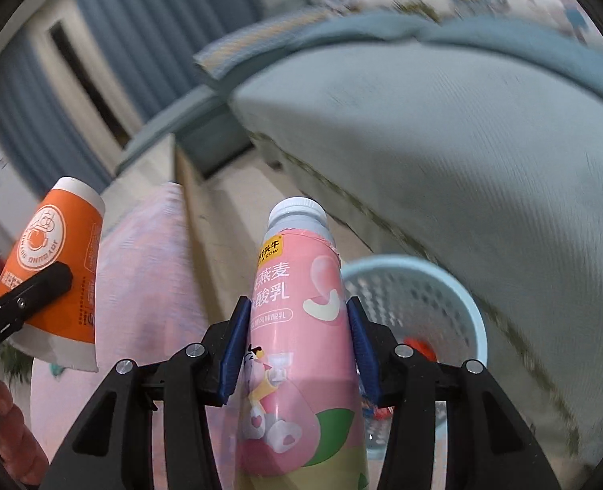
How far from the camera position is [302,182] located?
79.6 centimetres

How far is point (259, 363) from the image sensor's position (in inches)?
3.29

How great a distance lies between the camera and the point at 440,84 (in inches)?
10.58

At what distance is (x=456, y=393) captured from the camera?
0.196ft

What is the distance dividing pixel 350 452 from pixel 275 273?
0.082 metres

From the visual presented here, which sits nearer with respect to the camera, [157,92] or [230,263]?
[230,263]

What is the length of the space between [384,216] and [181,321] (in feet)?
1.205

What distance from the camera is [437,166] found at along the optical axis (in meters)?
0.234

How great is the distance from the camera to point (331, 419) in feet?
0.223

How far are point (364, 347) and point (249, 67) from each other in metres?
1.147

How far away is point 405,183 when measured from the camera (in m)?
0.307

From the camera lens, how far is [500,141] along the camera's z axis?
17.9cm

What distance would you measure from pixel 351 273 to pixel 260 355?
0.280 m

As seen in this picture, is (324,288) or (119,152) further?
(119,152)

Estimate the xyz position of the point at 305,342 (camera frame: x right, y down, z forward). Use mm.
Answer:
(2, 36, 86)

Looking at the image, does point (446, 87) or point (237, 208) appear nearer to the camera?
point (446, 87)

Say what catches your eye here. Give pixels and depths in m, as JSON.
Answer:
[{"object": "pink yogurt drink bottle", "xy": [298, 345], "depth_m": 0.085}, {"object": "light blue perforated trash basket", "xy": [434, 305], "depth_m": 0.330}]

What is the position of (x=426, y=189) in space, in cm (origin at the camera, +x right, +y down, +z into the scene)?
(15.6, -6.9, 27.7)
